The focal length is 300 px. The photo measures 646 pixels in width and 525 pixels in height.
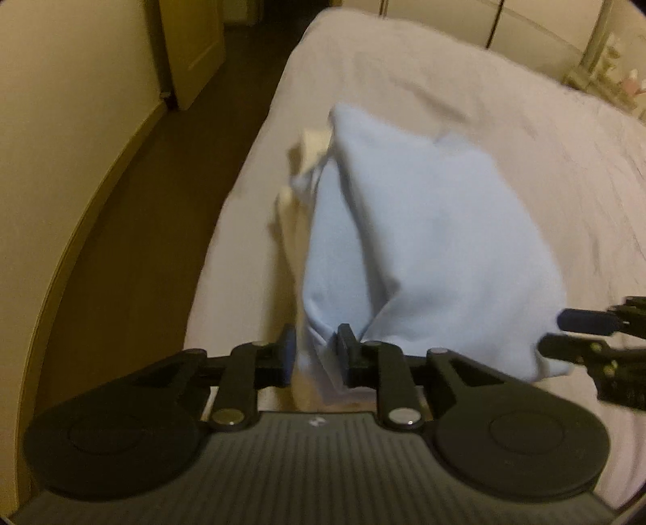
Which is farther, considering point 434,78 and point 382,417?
point 434,78

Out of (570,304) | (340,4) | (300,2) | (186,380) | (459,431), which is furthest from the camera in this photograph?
(300,2)

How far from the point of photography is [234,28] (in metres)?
2.239

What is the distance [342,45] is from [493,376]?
792 millimetres

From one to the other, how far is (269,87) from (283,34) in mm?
1147

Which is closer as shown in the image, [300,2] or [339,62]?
[339,62]

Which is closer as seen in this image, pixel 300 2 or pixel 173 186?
pixel 173 186

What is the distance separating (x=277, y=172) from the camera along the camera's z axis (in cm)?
35.5

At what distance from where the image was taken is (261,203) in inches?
12.88

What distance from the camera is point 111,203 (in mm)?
1087

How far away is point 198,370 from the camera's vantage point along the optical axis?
3.25 inches

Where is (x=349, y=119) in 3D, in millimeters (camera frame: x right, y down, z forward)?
(27, -126, 249)

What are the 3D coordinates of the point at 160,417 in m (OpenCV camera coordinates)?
(-0.036, 0.036, 0.054)

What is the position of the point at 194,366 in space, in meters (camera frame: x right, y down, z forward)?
(-0.039, 0.033, 0.083)

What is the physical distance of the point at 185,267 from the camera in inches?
38.85

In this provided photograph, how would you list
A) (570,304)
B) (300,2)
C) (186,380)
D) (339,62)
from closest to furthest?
(186,380)
(570,304)
(339,62)
(300,2)

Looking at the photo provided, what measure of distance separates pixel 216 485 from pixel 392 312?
150 mm

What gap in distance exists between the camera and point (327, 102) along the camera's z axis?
44.8cm

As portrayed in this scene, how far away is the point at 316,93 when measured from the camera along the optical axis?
46.3 centimetres

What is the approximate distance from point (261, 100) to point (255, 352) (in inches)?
66.90

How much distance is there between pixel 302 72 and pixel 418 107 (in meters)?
0.236

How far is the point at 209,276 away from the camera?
27.4 cm

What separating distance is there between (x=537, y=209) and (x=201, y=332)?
47.7 cm
